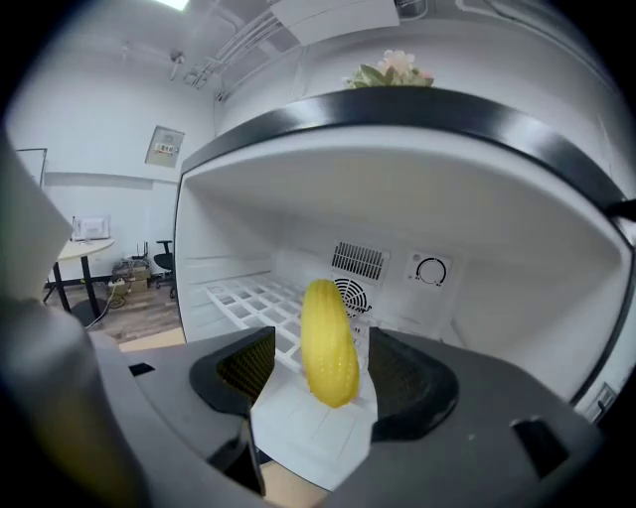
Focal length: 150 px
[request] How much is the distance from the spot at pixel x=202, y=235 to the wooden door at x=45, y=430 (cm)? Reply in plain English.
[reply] I don't see a wooden door.
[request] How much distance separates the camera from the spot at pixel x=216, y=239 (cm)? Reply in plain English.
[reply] 20.5 centimetres from the camera.
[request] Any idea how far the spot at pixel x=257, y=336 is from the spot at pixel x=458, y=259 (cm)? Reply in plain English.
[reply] That's roughly 26.2 centimetres.
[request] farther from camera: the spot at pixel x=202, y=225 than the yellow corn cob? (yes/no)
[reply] yes
